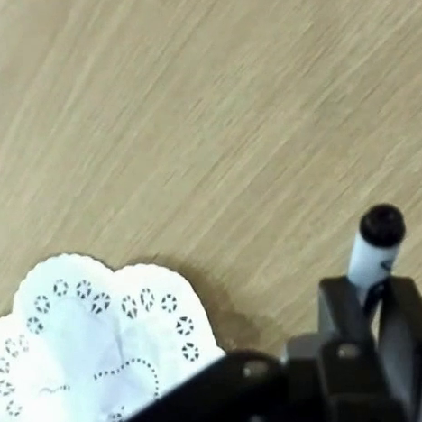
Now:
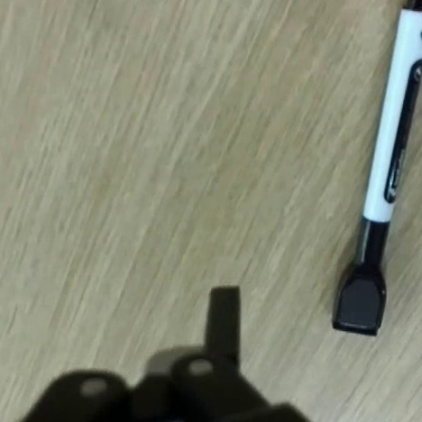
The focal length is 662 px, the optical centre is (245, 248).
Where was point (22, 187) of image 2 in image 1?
[216, 86]
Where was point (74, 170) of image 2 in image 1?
[254, 85]
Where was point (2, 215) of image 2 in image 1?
[194, 101]
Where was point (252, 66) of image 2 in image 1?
[400, 47]
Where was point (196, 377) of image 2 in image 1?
on the gripper
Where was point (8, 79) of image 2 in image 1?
[237, 11]
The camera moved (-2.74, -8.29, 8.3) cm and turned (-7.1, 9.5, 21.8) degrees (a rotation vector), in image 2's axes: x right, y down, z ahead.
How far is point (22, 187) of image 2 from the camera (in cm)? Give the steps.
In image 1: (216, 86)
Lens distortion: small
With the camera's turn undone = (216, 86) rotated by (7.1, -9.5, -21.8) degrees = (25, 37)
Shift in y = 37 - 187 = -150 px
Pixels from centre = 37 - 248 = -211 px
Depth = (focal length × move down - pixels from centre × move ahead) / shift = (662 × (-8.29) - (-211) × 8.3) / (-150) = (-5487.98 - (-1751.3)) / (-150) = -3736.68 / (-150) = 24.9 cm
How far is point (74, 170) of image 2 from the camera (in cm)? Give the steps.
In image 1: (254, 85)
Lens distortion: small
With the camera's turn undone = (254, 85) rotated by (7.1, -9.5, -21.8) degrees = (63, 23)
Shift in y = 23 - 170 = -147 px
Pixels from centre = 23 - 248 = -225 px
Depth = (focal length × move down - pixels from centre × move ahead) / shift = (662 × (-8.29) - (-225) × 8.3) / (-147) = (-5487.98 - (-1867.5)) / (-147) = -3620.48 / (-147) = 24.6 cm
